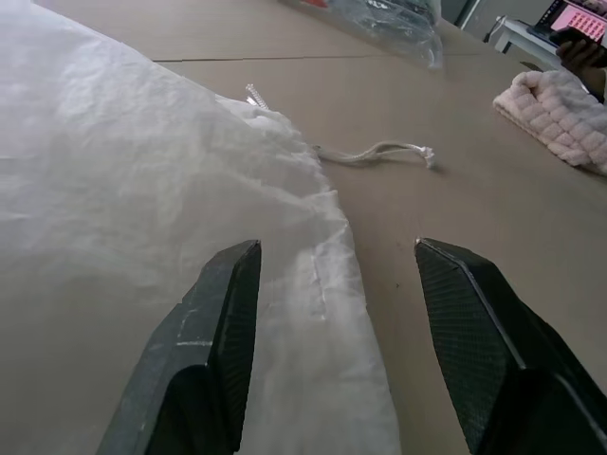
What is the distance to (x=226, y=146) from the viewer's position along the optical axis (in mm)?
140

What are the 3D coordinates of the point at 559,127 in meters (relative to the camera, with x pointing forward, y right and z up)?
(0.386, 0.266, 0.109)

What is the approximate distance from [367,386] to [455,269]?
5.5cm

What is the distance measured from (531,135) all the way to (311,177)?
0.342 meters

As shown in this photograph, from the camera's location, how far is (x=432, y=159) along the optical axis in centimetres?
28.2

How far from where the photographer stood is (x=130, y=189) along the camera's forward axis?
109mm

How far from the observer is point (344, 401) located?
4.39 inches

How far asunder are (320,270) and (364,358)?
0.120ft

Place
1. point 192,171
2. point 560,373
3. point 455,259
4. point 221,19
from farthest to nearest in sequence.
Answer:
1. point 221,19
2. point 192,171
3. point 455,259
4. point 560,373

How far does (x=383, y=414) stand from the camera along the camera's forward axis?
0.110 m

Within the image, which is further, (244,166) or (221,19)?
(221,19)

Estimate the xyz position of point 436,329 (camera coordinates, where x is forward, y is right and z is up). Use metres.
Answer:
(0.091, 0.032, -0.024)

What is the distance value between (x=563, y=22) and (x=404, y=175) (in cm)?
117.9

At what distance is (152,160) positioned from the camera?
0.390ft

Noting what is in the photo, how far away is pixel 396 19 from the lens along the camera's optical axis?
1.450ft

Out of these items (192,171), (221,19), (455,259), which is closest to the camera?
(455,259)

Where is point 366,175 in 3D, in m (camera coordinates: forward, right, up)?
(0.241, 0.040, 0.036)

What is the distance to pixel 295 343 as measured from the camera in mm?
121

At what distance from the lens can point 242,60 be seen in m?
0.304

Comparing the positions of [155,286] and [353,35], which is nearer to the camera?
[155,286]

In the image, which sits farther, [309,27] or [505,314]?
[309,27]

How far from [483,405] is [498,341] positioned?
1.3cm
